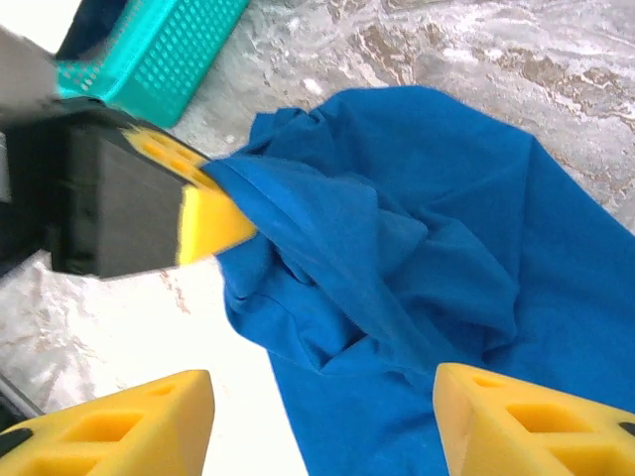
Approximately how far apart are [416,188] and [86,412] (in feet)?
0.99

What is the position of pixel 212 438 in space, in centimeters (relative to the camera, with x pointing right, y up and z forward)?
(-9.4, -17.8, 34.1)

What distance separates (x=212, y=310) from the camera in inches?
15.16

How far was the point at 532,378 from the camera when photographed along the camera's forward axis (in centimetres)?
25.7

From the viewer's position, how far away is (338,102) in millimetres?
374

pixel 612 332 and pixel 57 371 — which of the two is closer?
pixel 612 332

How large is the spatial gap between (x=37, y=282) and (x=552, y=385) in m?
0.58

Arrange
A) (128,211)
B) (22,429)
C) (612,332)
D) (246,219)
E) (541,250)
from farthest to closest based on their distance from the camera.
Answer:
(541,250)
(612,332)
(246,219)
(128,211)
(22,429)

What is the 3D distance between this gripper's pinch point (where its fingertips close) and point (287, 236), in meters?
0.08

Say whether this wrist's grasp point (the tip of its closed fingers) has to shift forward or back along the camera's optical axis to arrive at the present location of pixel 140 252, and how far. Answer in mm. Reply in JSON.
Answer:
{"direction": "forward", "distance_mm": 63}

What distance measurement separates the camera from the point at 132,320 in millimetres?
419

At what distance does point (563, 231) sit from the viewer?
0.28m

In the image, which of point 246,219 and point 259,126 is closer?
point 246,219

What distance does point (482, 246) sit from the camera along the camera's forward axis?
0.877 feet

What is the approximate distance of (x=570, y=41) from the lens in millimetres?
343

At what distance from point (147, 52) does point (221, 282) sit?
0.842 ft

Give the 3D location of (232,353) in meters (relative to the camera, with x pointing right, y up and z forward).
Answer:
(-0.081, -0.108, 0.362)

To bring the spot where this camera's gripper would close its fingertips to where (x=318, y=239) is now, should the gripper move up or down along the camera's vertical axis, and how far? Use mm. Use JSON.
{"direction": "up", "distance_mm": 35}

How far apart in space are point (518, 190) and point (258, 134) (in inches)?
9.58

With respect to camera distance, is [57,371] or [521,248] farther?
[57,371]

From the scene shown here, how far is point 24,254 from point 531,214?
0.31 metres

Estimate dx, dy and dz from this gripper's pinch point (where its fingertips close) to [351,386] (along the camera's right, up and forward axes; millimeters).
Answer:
(25, -81, 212)

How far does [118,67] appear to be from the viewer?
0.59m

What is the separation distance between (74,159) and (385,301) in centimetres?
14.2

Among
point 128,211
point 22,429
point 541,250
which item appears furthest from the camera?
point 541,250

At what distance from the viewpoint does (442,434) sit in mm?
90

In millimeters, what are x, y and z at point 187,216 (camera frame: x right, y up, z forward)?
(-51, 8, 151)
